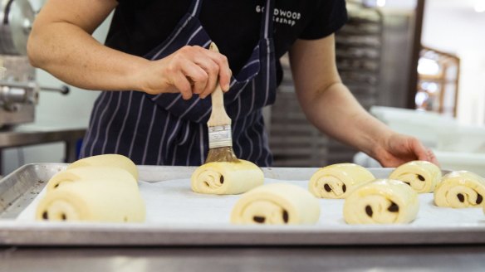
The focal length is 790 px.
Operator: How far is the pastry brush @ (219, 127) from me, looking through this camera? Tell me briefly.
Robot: Looks like 131 centimetres.
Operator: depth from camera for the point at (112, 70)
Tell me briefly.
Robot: The depth is 131 centimetres.
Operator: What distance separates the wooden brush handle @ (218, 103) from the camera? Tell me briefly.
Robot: 128 centimetres.
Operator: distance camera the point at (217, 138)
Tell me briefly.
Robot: 132 centimetres or so.
